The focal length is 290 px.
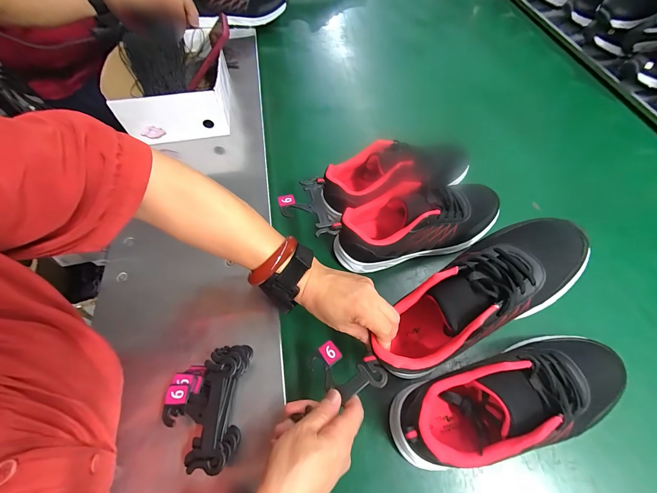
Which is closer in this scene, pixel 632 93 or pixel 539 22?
pixel 632 93

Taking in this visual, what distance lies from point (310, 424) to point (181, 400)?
0.148 m

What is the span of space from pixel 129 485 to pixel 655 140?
1.073 metres

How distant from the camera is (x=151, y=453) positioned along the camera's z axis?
12.48 inches

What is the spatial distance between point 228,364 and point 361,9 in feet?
3.369

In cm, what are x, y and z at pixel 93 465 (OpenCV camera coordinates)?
(-19.1, 17.8, 23.3)

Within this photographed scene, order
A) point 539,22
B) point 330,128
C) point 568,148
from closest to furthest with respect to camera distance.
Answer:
point 330,128
point 568,148
point 539,22

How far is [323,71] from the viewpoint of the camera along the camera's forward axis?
0.713 meters

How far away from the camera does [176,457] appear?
32.3 cm

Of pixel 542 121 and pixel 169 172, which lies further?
pixel 542 121

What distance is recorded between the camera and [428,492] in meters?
0.307

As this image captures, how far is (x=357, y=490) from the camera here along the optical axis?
12.07 inches

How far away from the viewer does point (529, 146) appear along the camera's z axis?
761 mm

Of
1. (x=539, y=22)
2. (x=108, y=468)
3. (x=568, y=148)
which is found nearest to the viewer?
(x=108, y=468)

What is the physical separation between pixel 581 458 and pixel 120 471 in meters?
0.509

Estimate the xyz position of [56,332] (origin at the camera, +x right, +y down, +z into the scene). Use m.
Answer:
(-0.212, 0.067, 0.224)

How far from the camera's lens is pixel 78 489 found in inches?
8.12

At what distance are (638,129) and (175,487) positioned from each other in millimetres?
1049

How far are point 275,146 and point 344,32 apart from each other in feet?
1.320

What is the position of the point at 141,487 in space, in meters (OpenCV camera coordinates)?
(-0.197, 0.254, 0.302)

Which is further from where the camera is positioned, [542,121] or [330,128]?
[542,121]

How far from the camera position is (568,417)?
0.280 meters

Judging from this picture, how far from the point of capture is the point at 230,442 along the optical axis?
297 millimetres
